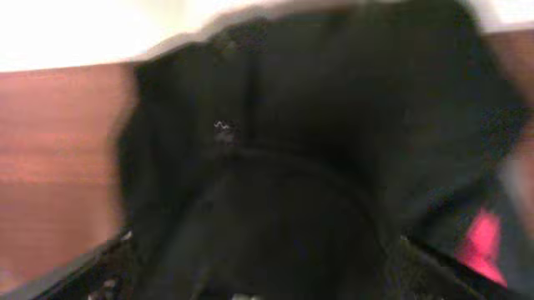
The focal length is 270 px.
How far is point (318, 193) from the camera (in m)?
0.24
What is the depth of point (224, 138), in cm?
27.1
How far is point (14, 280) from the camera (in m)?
0.31
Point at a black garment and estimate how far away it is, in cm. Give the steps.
Location: (362, 88)
Edge pixels: (121, 176), (517, 136)
Apparent size = sqrt((517 - 121)^2 + (176 - 136)^2) = 398 px
True size: about 36.9 cm
Depth = focal length * true size / apparent size = 270 * 36.9 / 398 = 25.0 cm
